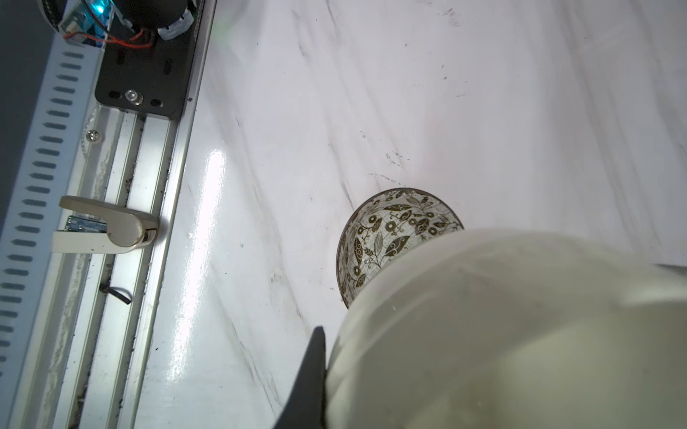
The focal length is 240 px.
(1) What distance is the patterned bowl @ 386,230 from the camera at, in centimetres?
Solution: 24.2
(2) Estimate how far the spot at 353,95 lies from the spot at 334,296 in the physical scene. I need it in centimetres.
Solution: 20.1
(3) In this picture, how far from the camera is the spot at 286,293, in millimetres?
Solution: 234
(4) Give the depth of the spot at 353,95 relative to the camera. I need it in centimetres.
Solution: 26.3
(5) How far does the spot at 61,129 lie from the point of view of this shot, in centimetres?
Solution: 21.7
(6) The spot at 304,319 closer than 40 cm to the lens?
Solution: Yep.
